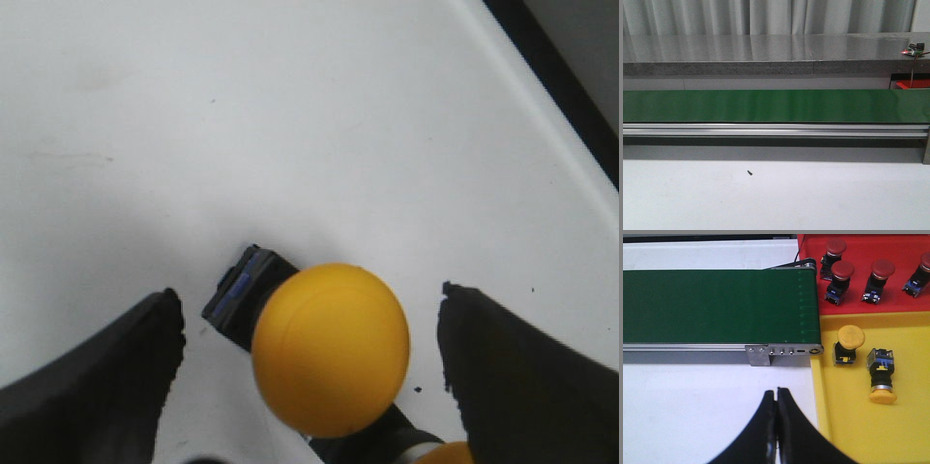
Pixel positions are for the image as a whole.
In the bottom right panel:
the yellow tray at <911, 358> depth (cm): 39.4
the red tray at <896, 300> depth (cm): 45.2
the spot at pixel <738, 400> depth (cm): 37.5
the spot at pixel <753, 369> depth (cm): 40.1
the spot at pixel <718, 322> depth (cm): 36.3
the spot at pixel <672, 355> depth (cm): 42.0
